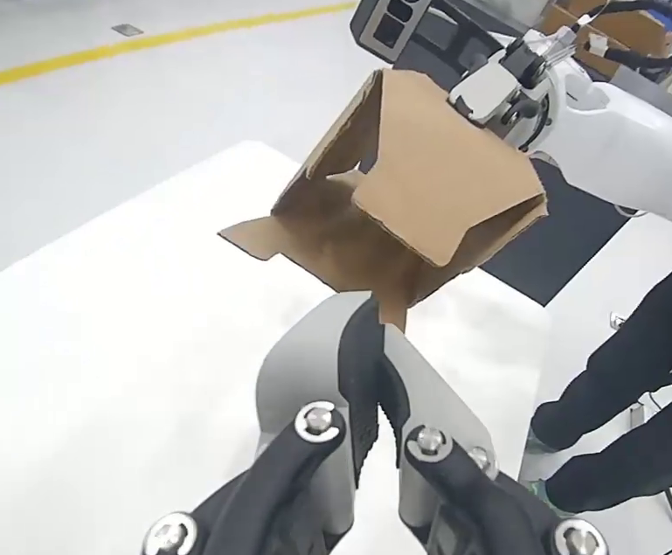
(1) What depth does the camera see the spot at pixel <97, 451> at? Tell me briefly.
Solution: 0.36 metres from the camera.
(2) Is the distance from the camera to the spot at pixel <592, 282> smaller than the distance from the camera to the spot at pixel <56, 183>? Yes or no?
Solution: No
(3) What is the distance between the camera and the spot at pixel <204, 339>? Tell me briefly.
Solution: Looks like 0.47 metres.
